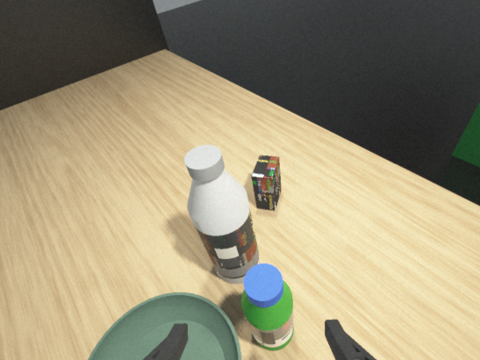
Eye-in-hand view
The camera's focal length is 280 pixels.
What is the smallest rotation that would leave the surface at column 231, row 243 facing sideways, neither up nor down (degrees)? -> 0 deg.
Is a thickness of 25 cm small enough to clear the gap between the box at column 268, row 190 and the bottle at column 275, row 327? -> No.
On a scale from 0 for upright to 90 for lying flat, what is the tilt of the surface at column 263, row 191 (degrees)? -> 0 deg.
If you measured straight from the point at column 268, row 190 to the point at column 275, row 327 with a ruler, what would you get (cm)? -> 18 cm.
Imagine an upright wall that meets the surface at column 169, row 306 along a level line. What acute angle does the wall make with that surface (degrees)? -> 33 deg.
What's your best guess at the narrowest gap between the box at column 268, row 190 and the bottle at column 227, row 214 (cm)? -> 6 cm.
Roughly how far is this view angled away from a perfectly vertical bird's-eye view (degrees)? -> 46 deg.
